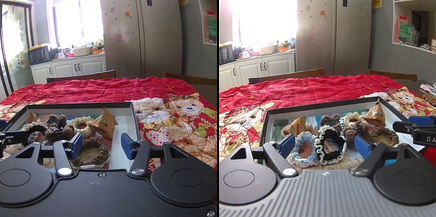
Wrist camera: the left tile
Q: Between the point at (179, 117) and the point at (165, 58), what's closest to the camera? Use a full sentence.
A: Comparing the point at (179, 117) with the point at (165, 58), the nearer to the camera is the point at (179, 117).
Q: Pick the farther one: the point at (175, 66) or the point at (183, 149). Use a full sentence.
A: Measured from the camera, the farther of the point at (175, 66) and the point at (183, 149) is the point at (175, 66).
Q: what is distance of the triangular snack packet @ (104, 124) to the camera
Use centimetres. Use a full sentence.
A: Seen from the camera, the triangular snack packet @ (104, 124) lies at a depth of 23.2 cm.
Q: How far away does the point at (51, 141) sit from the point where this was shot (centimetres)? Use a full sentence.
A: Along the camera's viewing axis, the point at (51, 141) is 20.6 cm out.
Q: Okay, how far behind the point at (198, 126) does the point at (156, 102) sit (centimetres)? Use a full sentence.
A: Relative to the camera, the point at (156, 102) is deeper than the point at (198, 126) by 11.1 cm.
